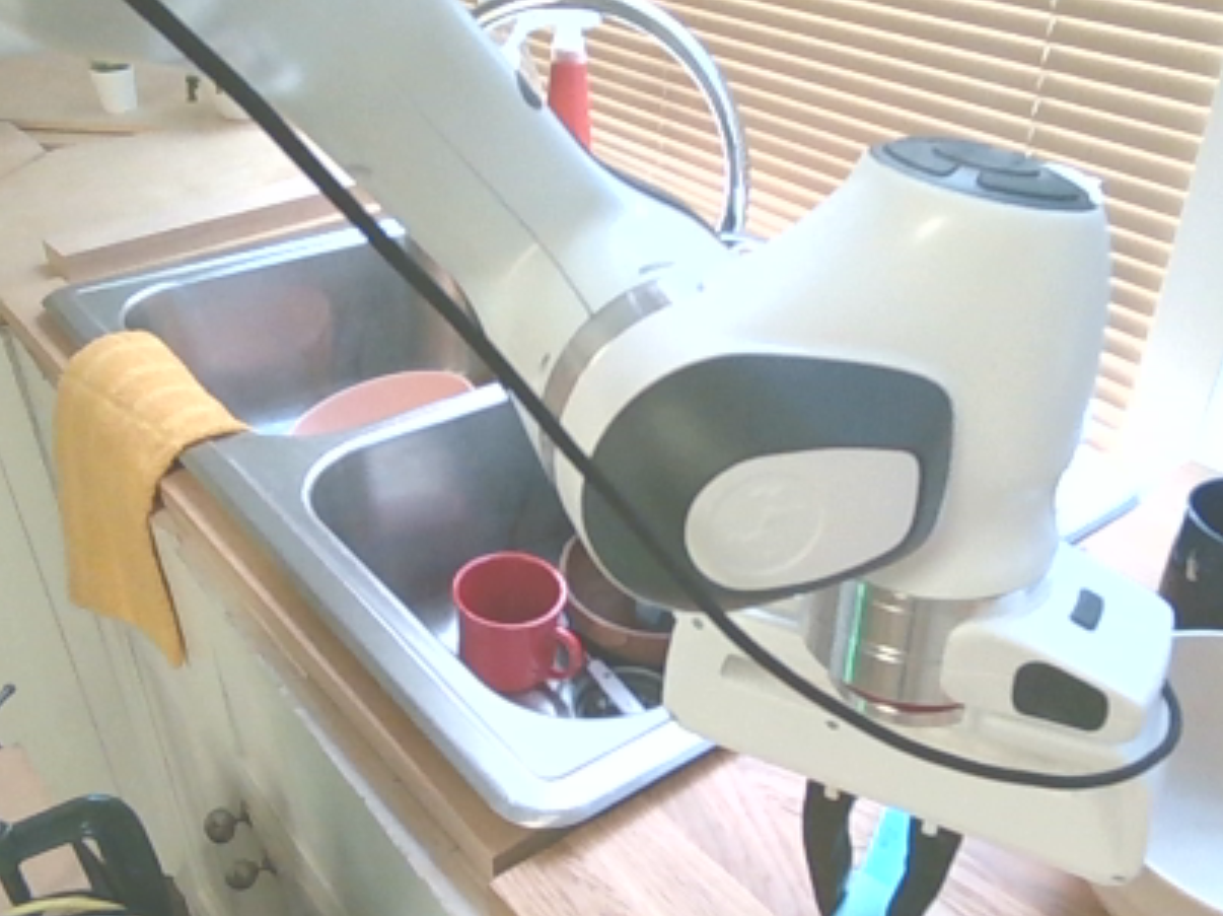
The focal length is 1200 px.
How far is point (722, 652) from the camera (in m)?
0.485
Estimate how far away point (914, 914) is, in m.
0.514
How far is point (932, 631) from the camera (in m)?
0.398
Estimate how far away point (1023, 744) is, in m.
0.434
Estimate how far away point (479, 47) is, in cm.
36.5
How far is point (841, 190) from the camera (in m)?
0.350
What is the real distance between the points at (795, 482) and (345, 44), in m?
0.175
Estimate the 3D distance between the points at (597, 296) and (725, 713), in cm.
20.2
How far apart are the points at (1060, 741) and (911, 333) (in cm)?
16.1
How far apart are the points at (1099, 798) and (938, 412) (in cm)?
17.3
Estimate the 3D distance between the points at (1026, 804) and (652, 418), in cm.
22.6
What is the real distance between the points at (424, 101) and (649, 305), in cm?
9.4
